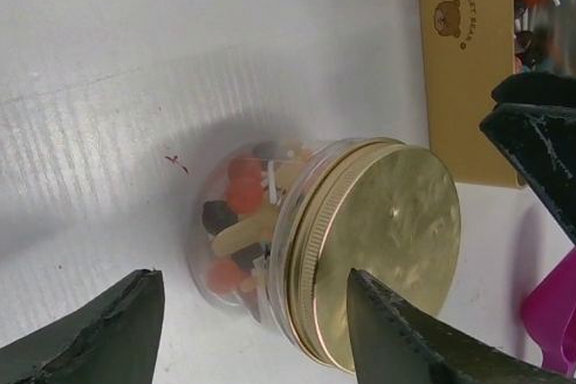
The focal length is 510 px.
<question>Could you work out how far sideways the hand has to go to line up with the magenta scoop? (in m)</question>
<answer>0.231 m to the right</answer>
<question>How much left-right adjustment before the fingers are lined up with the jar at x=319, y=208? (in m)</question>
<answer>0.019 m to the right</answer>
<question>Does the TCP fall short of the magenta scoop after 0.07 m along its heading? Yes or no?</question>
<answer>yes</answer>
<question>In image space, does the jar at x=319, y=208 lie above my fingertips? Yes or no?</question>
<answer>yes</answer>
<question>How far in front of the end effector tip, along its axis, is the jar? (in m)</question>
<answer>~0.018 m</answer>
